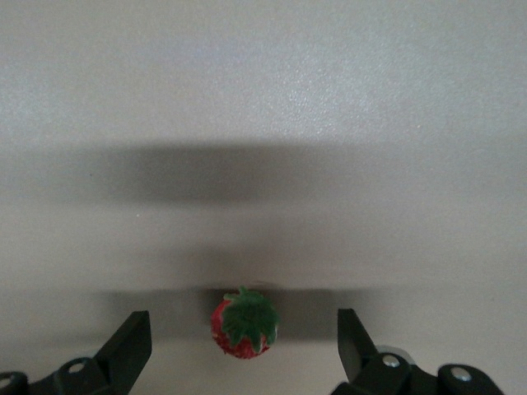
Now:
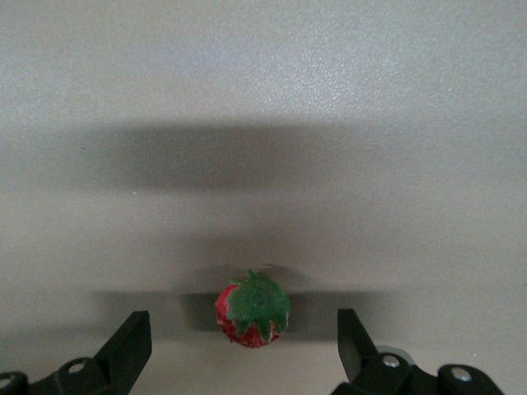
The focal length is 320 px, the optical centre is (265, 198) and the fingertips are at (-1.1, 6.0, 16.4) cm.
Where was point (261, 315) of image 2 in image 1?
[252, 328]
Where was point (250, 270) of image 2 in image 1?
[243, 286]
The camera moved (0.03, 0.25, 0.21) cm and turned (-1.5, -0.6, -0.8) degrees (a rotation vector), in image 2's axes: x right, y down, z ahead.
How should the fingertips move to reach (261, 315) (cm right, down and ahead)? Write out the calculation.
In image 1: (252, 328)
Lens distortion: small
Without the rotation = (252, 328) rotated by (1.5, 0.6, 0.8) degrees = (254, 318)
Shift in x = 254 - 261 = -7 px, too small to triangulate
Depth ≈ 13.5 cm
Right of the camera = (x - centre x) × depth / focal length = (261 - 265) × 13.5 / 320 = -0.2 cm
Down from the camera = (y - centre y) × depth / focal length = (315 - 198) × 13.5 / 320 = 4.9 cm
Offset = (right, down, depth) - fingertips = (-0.2, 4.9, 13.5) - (-1.1, 6.0, 16.4) = (0.9, -1.1, -2.9) cm
Between the fingers? maybe
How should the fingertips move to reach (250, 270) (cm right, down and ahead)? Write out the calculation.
In image 1: (243, 286)
Lens distortion: small
Without the rotation = (243, 286) rotated by (1.5, 0.6, 0.8) degrees = (245, 277)
Shift in y = 277 - 270 = 7 px, too small to triangulate
Depth ≈ 14.8 cm
Right of the camera = (x - centre x) × depth / focal length = (250 - 265) × 14.8 / 320 = -0.7 cm
Down from the camera = (y - centre y) × depth / focal length = (270 - 198) × 14.8 / 320 = 3.3 cm
Offset = (right, down, depth) - fingertips = (-0.7, 3.3, 14.8) - (-1.1, 6.0, 16.4) = (0.4, -2.7, -1.6) cm
Between the fingers? no
